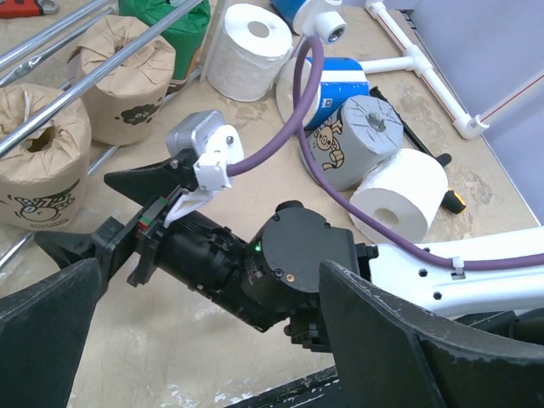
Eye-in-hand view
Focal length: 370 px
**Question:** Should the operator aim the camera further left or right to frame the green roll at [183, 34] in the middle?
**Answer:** left

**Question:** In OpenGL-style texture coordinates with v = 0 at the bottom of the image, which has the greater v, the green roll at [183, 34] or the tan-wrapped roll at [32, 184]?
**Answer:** the green roll

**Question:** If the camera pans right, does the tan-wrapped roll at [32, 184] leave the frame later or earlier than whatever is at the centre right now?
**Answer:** earlier

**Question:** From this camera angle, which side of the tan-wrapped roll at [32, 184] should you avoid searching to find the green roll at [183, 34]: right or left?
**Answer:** left

